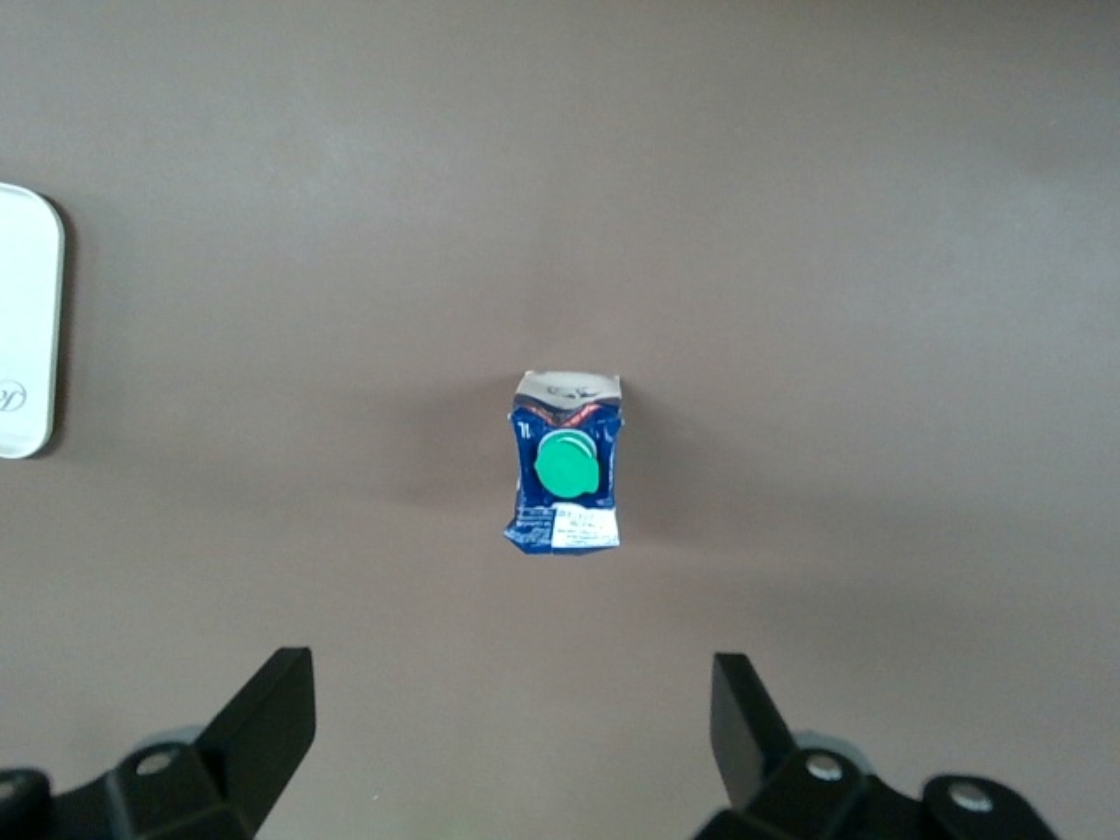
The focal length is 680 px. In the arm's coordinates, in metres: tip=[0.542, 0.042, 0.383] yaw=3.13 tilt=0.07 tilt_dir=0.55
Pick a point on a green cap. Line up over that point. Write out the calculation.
Green cap: pixel (566, 464)
Where the gripper would land: (559, 483)
Gap right in the image ≈ 0.003 m
Gap up in the image ≈ 0.010 m
Image right, in the arm's axes = (cos(yaw), sin(yaw)) = (cos(3.13), sin(3.13)) = (-1.000, 0.012)
Image up, in the arm's axes = (-sin(yaw), cos(yaw)) = (-0.012, -1.000)
Move = gap right × image right + gap up × image up = 0.003 × (-1.000, 0.012) + 0.010 × (-0.012, -1.000) = (-0.003, -0.010) m
Goal = tip + move = (0.542, 0.042) + (-0.003, -0.010) = (0.539, 0.032) m
Length of the move = √((-0.003)² + (-0.010)²) = 0.010 m
Lined up before moving (within 0.02 m)? 0.010 < 0.02, so yes
